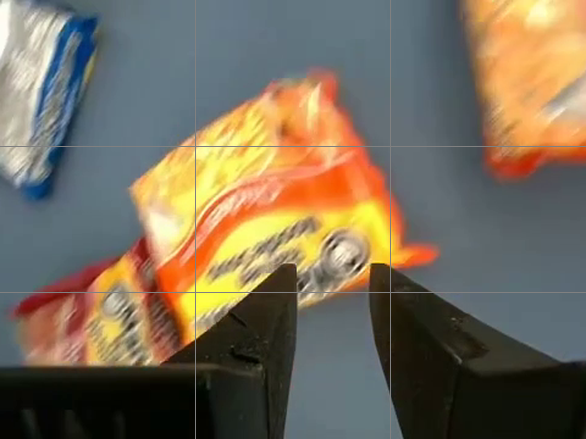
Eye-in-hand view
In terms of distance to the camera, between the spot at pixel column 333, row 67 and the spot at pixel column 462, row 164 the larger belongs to the spot at pixel column 333, row 67.
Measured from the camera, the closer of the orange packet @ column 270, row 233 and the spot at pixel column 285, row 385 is the spot at pixel column 285, row 385.
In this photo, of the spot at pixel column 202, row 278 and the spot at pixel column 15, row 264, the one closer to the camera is the spot at pixel column 202, row 278.
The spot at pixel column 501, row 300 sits eighteen centimetres from the camera.
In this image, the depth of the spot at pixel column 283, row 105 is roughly nineteen centimetres.
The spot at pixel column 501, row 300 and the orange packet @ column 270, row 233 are eleven centimetres apart.
